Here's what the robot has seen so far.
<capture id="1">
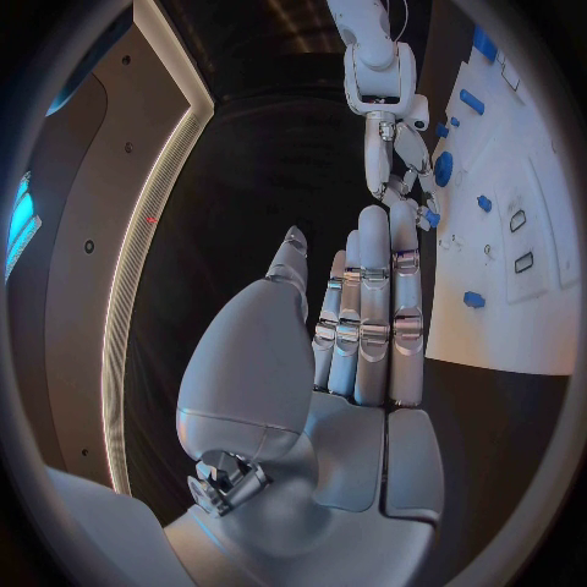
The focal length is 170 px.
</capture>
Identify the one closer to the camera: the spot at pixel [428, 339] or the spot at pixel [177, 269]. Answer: The spot at pixel [428, 339].
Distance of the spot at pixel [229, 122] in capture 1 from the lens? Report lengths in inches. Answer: 37.5 inches.
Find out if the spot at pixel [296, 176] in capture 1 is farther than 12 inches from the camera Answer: Yes.
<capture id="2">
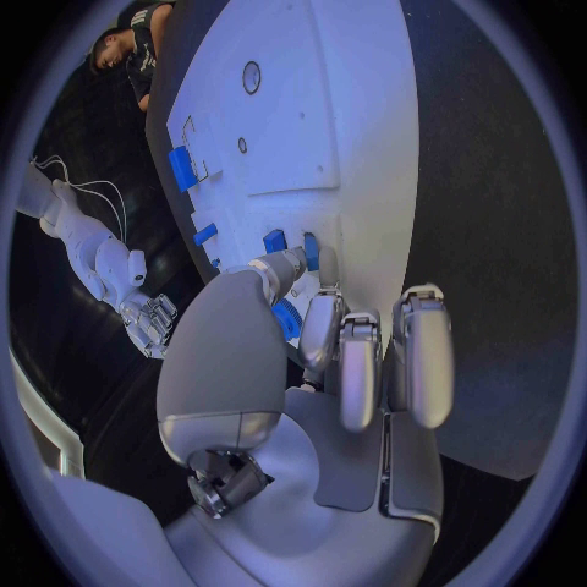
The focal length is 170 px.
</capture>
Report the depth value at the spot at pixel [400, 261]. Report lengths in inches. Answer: 4.3 inches.
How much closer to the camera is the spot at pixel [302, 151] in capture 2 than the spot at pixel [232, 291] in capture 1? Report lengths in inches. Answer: 23.5 inches.
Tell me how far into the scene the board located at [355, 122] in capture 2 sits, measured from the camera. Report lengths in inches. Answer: 3.1 inches.
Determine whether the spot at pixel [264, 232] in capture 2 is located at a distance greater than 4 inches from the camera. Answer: Yes.
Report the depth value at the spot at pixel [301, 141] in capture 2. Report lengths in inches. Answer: 3.9 inches.
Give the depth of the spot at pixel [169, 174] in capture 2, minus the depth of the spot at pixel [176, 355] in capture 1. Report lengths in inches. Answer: -18.2 inches.
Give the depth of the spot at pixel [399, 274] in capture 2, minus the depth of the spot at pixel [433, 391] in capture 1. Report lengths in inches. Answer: -4.1 inches.
